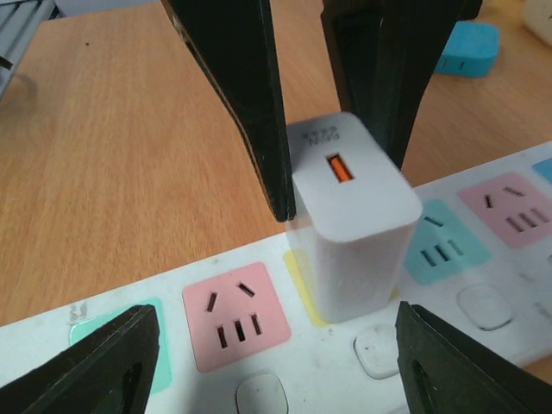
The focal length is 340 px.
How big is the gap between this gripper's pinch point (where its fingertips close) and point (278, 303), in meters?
0.029

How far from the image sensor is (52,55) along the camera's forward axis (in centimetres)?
35.4

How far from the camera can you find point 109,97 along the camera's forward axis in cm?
29.0

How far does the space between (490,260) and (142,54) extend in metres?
0.347

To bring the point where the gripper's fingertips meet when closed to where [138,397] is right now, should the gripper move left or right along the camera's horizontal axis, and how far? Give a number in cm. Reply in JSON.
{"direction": "left", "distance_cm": 3.4}

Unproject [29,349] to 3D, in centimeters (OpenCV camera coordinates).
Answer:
(-8.7, 5.2, 11.9)

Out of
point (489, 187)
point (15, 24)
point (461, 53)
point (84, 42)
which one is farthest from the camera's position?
point (15, 24)

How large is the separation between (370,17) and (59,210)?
20.0 cm

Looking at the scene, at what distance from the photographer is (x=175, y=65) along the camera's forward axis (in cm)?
31.9

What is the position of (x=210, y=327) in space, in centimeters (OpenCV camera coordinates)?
(-2.2, 4.3, 11.9)

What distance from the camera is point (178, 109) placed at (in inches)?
10.62

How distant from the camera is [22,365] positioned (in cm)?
11.6

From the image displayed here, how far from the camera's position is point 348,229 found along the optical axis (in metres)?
0.083

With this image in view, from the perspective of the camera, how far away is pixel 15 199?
216 mm

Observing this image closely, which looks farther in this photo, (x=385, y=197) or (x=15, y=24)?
(x=15, y=24)

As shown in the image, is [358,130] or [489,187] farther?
[489,187]

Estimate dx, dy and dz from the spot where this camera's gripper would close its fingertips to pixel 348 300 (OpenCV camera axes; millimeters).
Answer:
(22, -4, 10)

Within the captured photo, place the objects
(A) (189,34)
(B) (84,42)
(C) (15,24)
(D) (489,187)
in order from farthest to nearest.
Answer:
(C) (15,24) → (B) (84,42) → (D) (489,187) → (A) (189,34)

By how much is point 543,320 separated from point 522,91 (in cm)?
20.7

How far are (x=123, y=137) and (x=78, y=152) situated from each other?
1.31 inches

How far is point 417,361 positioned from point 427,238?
0.217ft

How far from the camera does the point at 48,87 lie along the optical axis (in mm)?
310

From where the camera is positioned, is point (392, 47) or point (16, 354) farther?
point (16, 354)

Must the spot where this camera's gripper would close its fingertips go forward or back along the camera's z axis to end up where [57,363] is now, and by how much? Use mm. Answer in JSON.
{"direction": "back", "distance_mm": 34}

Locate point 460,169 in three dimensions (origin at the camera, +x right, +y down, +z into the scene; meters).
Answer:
(0.112, -0.021, 0.203)

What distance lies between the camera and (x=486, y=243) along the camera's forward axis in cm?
13.3

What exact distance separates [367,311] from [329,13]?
0.107 m
